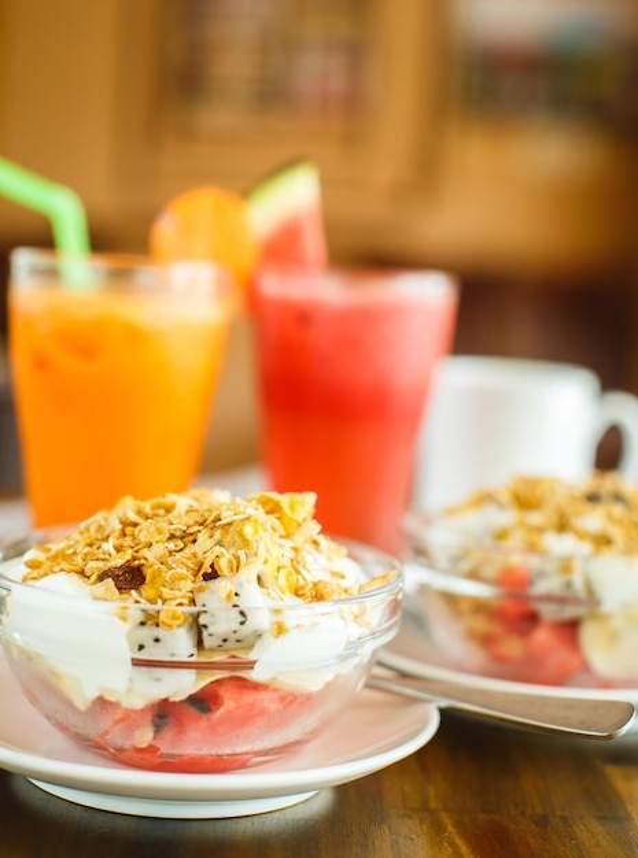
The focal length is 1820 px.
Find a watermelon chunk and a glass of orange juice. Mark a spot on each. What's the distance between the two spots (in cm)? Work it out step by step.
Watermelon chunk: at (290, 217), depth ≈ 83.8 cm
Glass of orange juice: at (113, 374), depth ≈ 76.2 cm
Gap in the image plane ≈ 10.5 cm
Depth gap = 83.8 - 76.2 = 7.6 cm
Distance = √(gap in the image plane² + depth gap²) = √(10.5² + 7.6²) = 13.0 cm
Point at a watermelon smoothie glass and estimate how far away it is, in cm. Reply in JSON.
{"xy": [350, 387], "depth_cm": 81.0}
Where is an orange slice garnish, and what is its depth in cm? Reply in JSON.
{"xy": [206, 230], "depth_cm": 78.7}
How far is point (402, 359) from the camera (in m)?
0.817
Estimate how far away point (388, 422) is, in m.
0.820
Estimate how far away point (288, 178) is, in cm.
83.2
